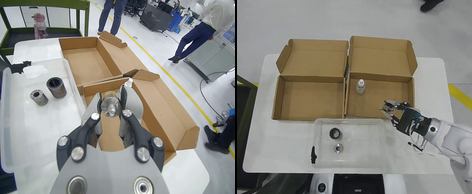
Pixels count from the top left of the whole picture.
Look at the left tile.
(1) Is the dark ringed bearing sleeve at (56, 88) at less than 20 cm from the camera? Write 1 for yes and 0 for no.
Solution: 0
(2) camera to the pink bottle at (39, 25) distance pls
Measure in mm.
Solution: 662 mm from the camera.
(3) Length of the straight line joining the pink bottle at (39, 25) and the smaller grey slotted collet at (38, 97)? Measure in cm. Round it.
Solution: It comes to 77 cm.
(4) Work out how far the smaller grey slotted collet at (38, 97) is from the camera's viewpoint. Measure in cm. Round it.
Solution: Estimated at 28 cm.
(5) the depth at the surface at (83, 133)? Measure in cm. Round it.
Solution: It's about 7 cm away.
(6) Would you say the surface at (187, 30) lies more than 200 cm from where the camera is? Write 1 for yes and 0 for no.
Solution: 1
